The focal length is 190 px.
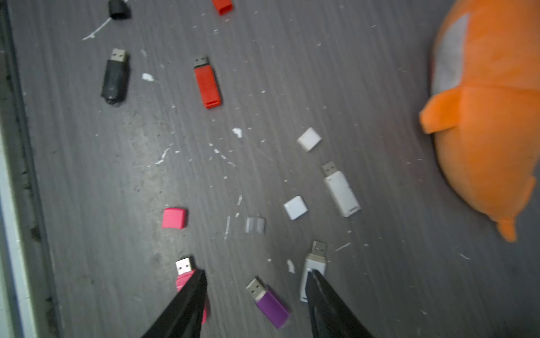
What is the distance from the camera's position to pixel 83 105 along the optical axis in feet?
0.616

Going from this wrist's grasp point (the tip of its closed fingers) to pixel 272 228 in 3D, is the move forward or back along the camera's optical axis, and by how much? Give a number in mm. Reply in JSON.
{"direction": "forward", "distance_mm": 93}

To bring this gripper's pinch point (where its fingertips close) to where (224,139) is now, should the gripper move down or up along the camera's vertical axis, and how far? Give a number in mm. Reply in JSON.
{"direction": "up", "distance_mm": 81}

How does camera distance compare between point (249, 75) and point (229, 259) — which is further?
point (249, 75)

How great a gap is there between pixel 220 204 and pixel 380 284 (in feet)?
0.582

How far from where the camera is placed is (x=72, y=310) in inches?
6.55

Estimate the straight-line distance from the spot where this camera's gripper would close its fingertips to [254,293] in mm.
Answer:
98

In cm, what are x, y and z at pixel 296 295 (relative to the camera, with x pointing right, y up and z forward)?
(3.6, -11.2, 18.3)

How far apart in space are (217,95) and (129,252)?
162mm

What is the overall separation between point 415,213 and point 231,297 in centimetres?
20.6

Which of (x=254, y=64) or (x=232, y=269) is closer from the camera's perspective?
(x=232, y=269)

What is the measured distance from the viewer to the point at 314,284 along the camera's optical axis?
87 mm

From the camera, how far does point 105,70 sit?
18.6 centimetres

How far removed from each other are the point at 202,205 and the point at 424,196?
0.235 meters

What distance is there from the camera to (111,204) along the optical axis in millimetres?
179

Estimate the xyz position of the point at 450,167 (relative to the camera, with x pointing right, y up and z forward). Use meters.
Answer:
(0.185, 0.003, 0.184)

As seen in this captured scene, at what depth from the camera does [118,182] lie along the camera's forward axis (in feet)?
0.596

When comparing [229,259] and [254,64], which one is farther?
[254,64]

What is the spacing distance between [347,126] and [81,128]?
0.271 metres

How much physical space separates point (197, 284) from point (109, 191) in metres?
0.155

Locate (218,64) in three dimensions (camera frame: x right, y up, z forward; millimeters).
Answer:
(-44, 106, 203)

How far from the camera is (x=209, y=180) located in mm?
188

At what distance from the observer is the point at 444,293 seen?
195 millimetres

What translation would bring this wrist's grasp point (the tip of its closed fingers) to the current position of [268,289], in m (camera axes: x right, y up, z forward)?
(0.008, -0.056, 0.086)

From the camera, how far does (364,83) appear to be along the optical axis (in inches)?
8.38
